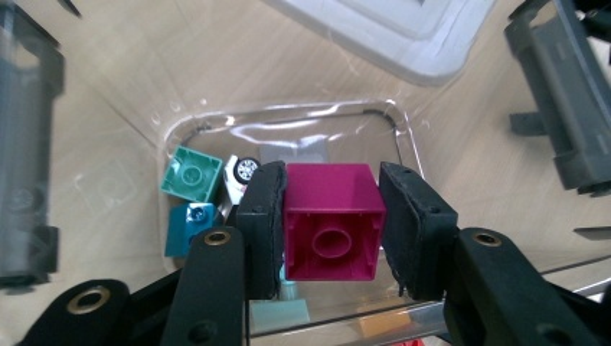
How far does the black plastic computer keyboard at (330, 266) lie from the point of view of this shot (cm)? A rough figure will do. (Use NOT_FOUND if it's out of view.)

NOT_FOUND

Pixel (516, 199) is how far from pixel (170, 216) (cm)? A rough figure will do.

27cm

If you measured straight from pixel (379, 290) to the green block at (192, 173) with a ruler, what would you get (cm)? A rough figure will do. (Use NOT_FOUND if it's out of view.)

15cm

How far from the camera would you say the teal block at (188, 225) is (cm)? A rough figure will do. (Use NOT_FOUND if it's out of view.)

19cm

